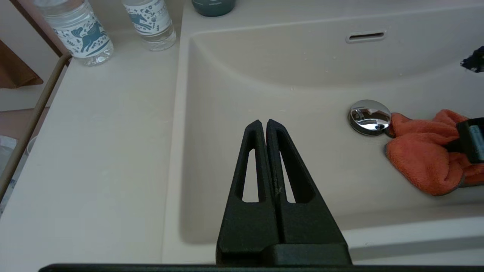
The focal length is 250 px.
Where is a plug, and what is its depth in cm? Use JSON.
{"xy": [370, 116], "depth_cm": 41.2}
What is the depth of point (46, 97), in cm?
47.1
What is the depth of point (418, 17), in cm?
38.5
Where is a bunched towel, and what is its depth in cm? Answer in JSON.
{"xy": [419, 158], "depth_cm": 35.1}
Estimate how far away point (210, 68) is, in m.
0.411
